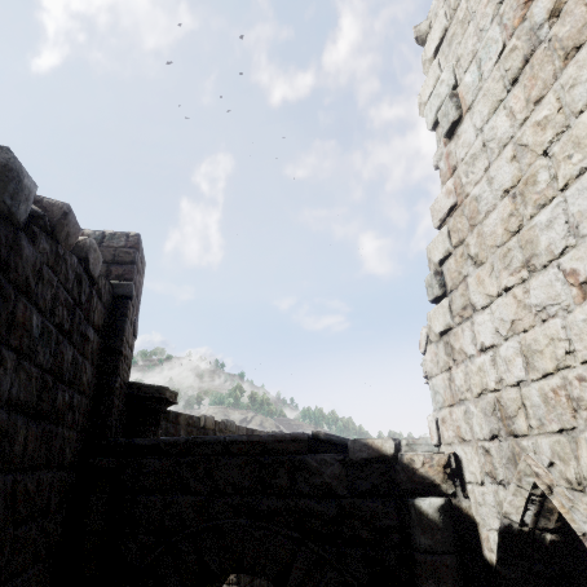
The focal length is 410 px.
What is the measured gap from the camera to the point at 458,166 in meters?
4.92

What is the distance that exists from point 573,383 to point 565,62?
7.79ft

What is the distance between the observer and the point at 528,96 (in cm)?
370

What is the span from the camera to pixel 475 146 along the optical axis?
455 centimetres

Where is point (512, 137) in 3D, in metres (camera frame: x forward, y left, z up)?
(3.91, -1.95, 1.40)

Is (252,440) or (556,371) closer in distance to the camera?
(556,371)

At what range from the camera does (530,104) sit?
12.0 feet

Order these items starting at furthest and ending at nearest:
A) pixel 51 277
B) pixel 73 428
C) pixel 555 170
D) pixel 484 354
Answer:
1. pixel 73 428
2. pixel 484 354
3. pixel 51 277
4. pixel 555 170

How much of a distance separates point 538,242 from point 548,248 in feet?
0.45

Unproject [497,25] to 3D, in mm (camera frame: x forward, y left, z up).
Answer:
(4137, -1919, 2562)

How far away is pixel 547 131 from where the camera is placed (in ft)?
11.4

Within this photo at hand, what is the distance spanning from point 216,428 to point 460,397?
995cm

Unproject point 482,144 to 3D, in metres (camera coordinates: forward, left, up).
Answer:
(4.40, -1.90, 1.52)

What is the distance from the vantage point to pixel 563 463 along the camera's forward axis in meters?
3.34

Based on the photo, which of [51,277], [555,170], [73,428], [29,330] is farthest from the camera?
[73,428]

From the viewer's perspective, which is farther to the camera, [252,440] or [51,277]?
[252,440]

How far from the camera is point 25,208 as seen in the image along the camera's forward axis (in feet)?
10.8

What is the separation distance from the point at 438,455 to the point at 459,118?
3.84 metres

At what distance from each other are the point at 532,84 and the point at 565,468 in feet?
10.1

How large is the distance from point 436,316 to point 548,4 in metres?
3.22

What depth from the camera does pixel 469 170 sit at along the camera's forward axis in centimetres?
466

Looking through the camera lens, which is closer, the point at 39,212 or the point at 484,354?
the point at 39,212

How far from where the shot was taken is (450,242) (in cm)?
509
